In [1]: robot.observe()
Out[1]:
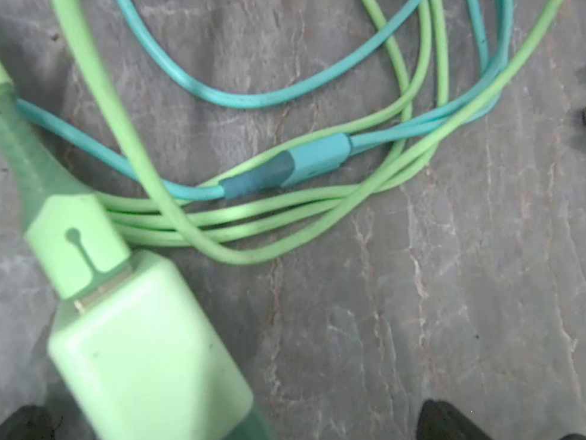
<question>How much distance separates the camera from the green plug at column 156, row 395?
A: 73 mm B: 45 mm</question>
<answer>A</answer>
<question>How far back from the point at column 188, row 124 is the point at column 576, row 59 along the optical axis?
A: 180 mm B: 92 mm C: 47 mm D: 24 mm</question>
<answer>B</answer>
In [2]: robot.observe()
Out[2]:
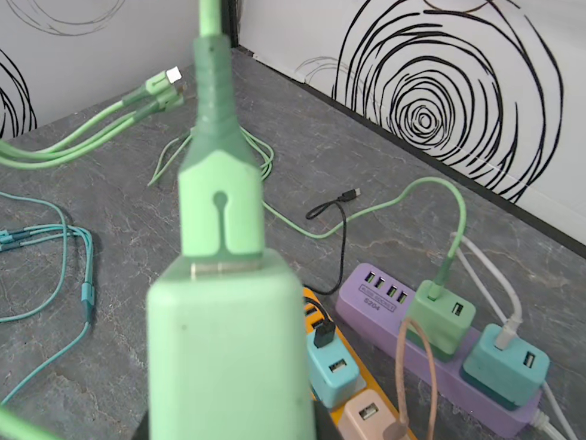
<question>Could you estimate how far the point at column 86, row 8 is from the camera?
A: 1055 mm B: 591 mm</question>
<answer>B</answer>
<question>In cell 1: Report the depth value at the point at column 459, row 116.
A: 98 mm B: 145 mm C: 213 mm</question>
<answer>B</answer>
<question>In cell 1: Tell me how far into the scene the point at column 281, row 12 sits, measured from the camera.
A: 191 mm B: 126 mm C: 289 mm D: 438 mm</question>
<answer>B</answer>
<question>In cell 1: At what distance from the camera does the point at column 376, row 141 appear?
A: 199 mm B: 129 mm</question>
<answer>B</answer>
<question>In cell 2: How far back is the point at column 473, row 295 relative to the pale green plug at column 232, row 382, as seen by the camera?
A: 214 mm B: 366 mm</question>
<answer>B</answer>
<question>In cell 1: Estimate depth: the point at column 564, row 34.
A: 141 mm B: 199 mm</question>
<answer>B</answer>
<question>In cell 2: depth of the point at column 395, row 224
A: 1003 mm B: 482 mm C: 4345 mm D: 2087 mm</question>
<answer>B</answer>
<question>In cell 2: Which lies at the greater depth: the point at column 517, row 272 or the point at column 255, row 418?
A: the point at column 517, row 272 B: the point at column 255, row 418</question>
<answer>A</answer>
